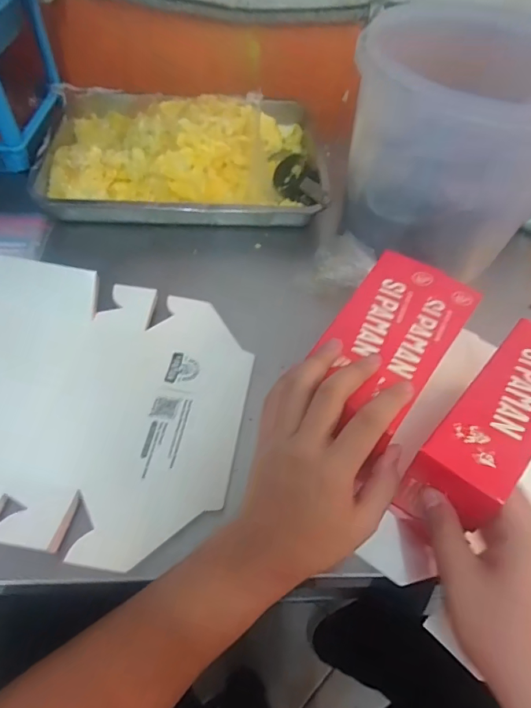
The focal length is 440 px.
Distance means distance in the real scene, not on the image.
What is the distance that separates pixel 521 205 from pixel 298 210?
258 millimetres

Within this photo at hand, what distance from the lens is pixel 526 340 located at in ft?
1.187

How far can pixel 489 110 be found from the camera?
420 mm

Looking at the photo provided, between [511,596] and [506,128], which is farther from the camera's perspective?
[506,128]

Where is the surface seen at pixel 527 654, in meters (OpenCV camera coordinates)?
(0.149, 0.171, 0.248)

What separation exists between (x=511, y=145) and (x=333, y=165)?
1.043 feet

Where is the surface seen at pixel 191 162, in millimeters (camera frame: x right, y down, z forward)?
(-98, -252, 574)

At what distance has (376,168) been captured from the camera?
0.499 metres

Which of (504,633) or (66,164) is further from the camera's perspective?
(66,164)

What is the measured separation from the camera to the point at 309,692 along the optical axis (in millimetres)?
955

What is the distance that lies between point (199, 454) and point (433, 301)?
0.250 m

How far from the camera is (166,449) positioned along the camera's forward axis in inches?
15.73

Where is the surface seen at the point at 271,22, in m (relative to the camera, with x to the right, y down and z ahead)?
(0.009, -0.503, 0.660)

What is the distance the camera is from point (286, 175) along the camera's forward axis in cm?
64.2

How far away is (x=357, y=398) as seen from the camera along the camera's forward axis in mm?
320

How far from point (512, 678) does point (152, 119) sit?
710mm

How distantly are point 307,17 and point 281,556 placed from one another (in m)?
0.738

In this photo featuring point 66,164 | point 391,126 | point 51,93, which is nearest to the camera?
point 391,126

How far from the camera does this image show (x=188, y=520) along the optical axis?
367 mm

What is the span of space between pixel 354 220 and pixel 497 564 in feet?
1.326

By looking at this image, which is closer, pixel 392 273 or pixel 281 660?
pixel 392 273

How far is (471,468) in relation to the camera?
29.5 cm

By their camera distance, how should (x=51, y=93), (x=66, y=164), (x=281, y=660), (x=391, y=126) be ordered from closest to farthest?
(x=391, y=126) → (x=66, y=164) → (x=51, y=93) → (x=281, y=660)
